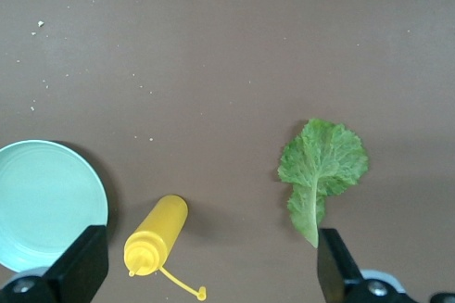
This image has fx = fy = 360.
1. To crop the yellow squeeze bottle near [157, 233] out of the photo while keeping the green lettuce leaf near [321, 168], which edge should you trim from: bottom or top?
Bottom
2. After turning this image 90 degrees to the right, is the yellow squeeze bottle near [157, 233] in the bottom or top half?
Top
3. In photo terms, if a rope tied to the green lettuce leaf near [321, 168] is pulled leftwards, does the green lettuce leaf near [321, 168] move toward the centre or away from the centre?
Toward the centre
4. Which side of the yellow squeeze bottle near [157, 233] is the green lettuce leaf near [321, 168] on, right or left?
Right
